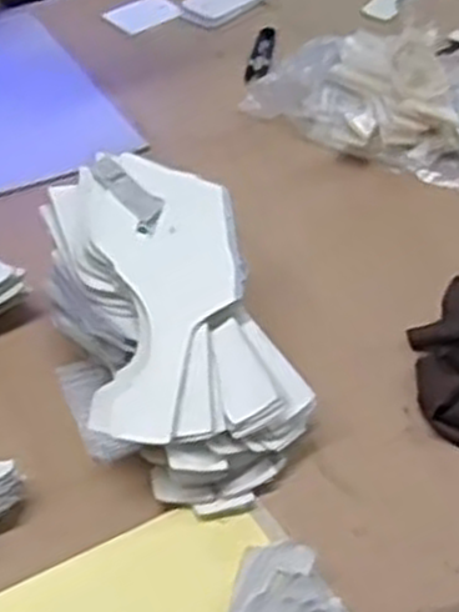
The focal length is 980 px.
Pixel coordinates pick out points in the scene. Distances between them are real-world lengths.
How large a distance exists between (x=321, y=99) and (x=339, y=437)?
0.374m

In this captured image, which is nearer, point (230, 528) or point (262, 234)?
point (230, 528)

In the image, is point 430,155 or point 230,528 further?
point 430,155

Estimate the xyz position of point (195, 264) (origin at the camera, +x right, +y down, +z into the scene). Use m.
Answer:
(-0.021, -0.025, 0.596)

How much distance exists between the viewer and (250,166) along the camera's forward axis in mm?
831

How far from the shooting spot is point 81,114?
87.9 cm

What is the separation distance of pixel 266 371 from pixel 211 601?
0.134m

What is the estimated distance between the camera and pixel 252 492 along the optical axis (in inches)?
22.50

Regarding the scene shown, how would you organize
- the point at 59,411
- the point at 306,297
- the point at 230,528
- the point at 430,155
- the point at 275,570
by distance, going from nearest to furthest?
the point at 275,570 → the point at 230,528 → the point at 59,411 → the point at 306,297 → the point at 430,155

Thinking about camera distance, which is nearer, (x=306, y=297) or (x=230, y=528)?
(x=230, y=528)

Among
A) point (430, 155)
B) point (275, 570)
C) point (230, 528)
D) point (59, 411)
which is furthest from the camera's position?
point (430, 155)

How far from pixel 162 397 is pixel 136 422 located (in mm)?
21

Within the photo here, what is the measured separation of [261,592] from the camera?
1.633ft

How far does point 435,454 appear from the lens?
602mm

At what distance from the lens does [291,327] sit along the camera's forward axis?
69.2 centimetres

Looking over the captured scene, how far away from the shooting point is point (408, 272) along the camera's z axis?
72.8 cm

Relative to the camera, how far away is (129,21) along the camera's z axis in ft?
3.300

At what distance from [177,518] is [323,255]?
0.880ft

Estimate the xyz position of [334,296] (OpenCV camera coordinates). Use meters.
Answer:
(0.077, -0.007, 0.715)

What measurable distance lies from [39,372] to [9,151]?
284 mm

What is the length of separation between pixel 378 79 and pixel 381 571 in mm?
465

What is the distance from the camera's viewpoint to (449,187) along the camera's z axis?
811 millimetres

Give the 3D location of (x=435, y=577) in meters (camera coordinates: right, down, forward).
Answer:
(0.114, 0.150, 0.539)
